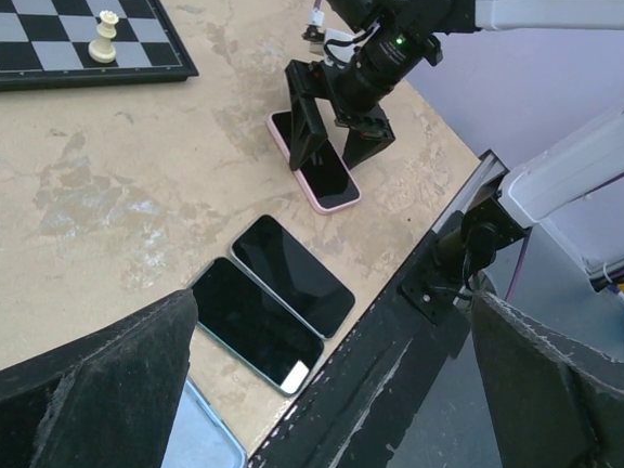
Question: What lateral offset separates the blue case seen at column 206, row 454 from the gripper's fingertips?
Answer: 116 millimeters left

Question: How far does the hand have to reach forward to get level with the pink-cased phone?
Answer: 325 millimeters

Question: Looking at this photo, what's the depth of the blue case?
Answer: 377 millimeters

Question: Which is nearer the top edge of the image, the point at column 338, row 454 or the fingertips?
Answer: the fingertips

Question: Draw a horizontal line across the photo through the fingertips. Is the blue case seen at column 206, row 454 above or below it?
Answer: below

